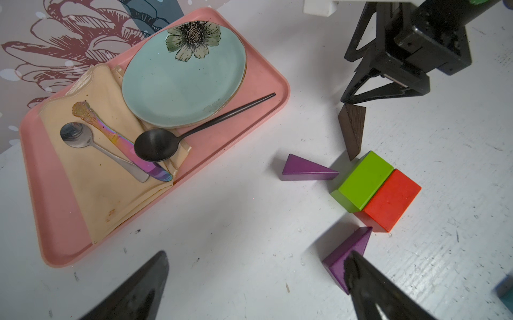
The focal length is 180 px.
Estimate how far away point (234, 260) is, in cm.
20.7
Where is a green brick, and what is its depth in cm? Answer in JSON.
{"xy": [371, 171], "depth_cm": 19.6}
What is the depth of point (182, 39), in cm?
31.9
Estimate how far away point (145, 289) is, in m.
0.08
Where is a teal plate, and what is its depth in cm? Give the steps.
Location: (186, 71)
Endpoints: (140, 118), (229, 29)
Span in the image = sqrt((229 - 140)^2 + (118 - 29)^2) = 126 px
Real span: about 19.7 cm
Distance = focal length * real span / span in the image = 180 * 19.7 / 126 = 28.1 cm
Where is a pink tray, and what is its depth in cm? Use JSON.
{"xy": [63, 236], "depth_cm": 23.4}
